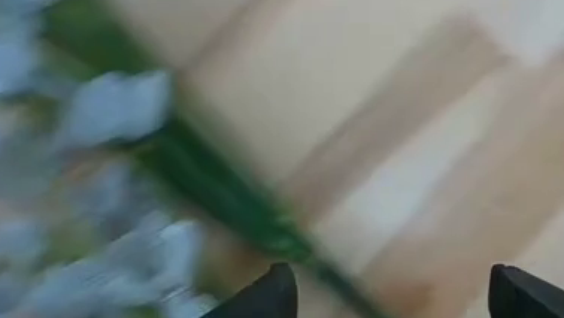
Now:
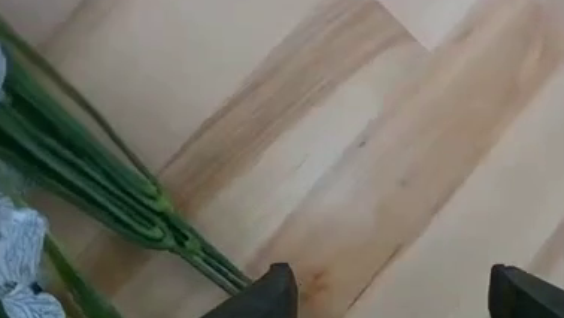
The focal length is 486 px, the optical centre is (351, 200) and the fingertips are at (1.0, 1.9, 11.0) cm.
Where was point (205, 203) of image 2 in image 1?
[320, 220]
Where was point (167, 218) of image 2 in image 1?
[290, 233]
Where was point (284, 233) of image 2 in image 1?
[391, 250]
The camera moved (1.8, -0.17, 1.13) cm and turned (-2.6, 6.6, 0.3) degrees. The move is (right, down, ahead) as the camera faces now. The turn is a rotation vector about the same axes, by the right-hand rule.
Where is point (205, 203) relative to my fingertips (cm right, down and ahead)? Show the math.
In image 1: (320, 220)
Lens distortion: small
Corrected for the turn = (320, 220) rotated by (2.6, -6.6, -0.3) degrees = (263, 198)
Disparity in x = 263 − 205 = 58 px
Pixels from centre = 263 − 351 = -88 px
Depth = (focal length × move right − pixels from centre × move ahead) ÷ disparity = (486 × 1.8 − (-88) × 1.13) ÷ 58 = (874.8 − (-99.44)) ÷ 58 = 974.24 ÷ 58 = 16.8 cm
Right of the camera = (x − centre x) × depth ÷ focal length = (205 − 351) × 16.8 ÷ 486 = -5.0 cm
Down from the camera = (y − centre y) × depth ÷ focal length = (203 − 200) × 16.8 ÷ 486 = 0.1 cm
Offset = (right, down, depth) − fingertips = (-5.0, 0.1, 16.8) − (1.0, 1.9, 11.0) = (-6.0, -1.8, 5.8) cm
Between the fingers? no
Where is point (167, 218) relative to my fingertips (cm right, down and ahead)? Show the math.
In image 1: (290, 233)
Lens distortion: small
Corrected for the turn = (290, 233) rotated by (2.6, -6.6, -0.3) degrees = (232, 212)
Disparity in x = 232 − 167 = 65 px
Pixels from centre = 232 − 351 = -119 px
Depth = (focal length × move right − pixels from centre × move ahead) ÷ disparity = (486 × 1.8 − (-119) × 1.13) ÷ 65 = (874.8 − (-134.47)) ÷ 65 = 1009.27 ÷ 65 = 15.5 cm
Right of the camera = (x − centre x) × depth ÷ focal length = (167 − 351) × 15.5 ÷ 486 = -5.9 cm
Down from the camera = (y − centre y) × depth ÷ focal length = (218 − 200) × 15.5 ÷ 486 = 0.6 cm
Offset = (right, down, depth) − fingertips = (-5.9, 0.6, 15.5) − (1.0, 1.9, 11.0) = (-6.9, -1.3, 4.5) cm
Between the fingers? no
